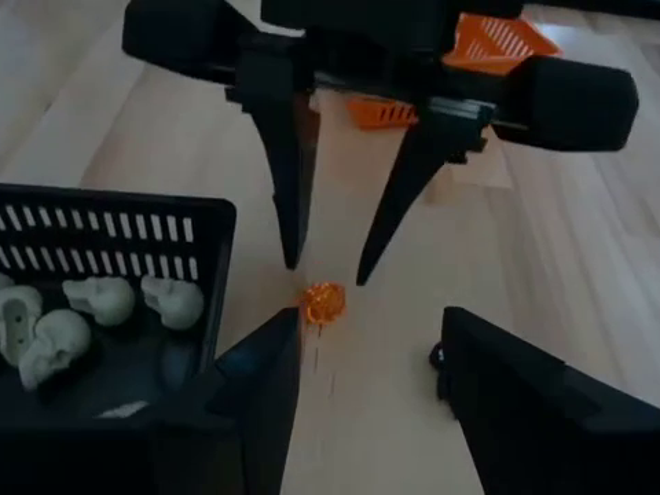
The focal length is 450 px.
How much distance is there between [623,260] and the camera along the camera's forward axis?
27.2cm

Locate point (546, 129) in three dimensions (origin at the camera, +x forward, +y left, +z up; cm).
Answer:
(15.0, -7.3, 3.9)

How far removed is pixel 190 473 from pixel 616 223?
321 mm

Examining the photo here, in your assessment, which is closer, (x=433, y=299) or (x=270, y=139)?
(x=270, y=139)

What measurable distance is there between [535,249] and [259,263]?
16.4 centimetres

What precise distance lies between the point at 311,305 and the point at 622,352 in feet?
0.536

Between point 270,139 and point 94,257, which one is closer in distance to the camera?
point 270,139

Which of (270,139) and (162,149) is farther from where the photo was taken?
(162,149)

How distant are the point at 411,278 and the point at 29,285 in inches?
7.59

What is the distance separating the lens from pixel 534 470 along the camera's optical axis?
67 millimetres

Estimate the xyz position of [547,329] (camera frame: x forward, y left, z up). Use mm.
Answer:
(235, -115, -43)

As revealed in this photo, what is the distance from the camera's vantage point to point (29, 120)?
0.292 metres

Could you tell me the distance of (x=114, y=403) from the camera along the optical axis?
186mm

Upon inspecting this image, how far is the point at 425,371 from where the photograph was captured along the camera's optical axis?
0.213 m

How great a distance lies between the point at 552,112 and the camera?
0.149 meters

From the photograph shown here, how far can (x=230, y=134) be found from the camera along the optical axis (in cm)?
30.5

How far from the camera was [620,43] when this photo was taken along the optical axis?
46.3 centimetres

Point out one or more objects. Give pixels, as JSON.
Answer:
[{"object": "skull-filled black mesh bin", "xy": [62, 219]}]
